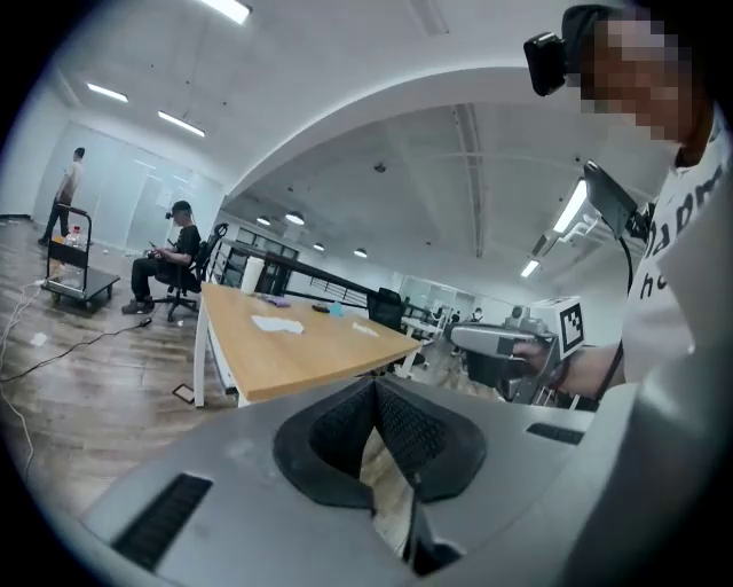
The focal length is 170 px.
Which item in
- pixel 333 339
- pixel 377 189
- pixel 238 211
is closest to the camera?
pixel 333 339

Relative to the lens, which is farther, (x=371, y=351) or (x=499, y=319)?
(x=499, y=319)

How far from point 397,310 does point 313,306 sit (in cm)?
129.5

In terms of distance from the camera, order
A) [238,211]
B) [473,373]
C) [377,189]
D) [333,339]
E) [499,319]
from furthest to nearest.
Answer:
[238,211], [499,319], [377,189], [333,339], [473,373]

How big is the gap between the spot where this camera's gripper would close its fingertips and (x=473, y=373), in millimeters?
163

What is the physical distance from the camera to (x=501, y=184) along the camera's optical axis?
2.25m

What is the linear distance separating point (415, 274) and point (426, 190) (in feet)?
8.21

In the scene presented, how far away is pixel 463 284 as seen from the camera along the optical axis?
15.800 feet

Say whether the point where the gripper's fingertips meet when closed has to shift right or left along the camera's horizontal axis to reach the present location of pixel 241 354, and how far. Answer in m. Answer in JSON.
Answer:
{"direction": "left", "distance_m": 0.304}

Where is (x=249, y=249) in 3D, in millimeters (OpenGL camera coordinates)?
(-1028, 363, -1264)

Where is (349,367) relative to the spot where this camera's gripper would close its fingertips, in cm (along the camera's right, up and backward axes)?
(-7.1, -17.0, -37.9)

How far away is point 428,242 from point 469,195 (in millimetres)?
2264

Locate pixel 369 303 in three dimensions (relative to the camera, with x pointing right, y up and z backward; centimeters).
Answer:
(-2.1, -13.3, -210.5)

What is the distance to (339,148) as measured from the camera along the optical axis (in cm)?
266.5

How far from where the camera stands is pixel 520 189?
2.12m

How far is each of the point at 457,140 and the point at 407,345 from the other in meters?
2.83

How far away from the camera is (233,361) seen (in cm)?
29.4

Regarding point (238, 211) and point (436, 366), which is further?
point (238, 211)

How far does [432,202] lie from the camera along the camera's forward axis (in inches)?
137.70

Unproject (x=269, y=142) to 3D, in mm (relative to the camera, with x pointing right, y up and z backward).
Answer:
(-2048, 3029, -2546)

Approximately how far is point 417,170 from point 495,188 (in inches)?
56.92

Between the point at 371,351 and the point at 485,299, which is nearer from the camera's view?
the point at 371,351

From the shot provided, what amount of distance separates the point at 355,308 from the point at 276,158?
2166 millimetres

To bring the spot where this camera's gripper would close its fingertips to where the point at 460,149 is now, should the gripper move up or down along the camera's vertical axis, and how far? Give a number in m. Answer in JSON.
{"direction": "up", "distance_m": 2.194}

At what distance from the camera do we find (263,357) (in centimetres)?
36.4

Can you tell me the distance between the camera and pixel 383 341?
3.093ft

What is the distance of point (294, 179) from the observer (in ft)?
13.02
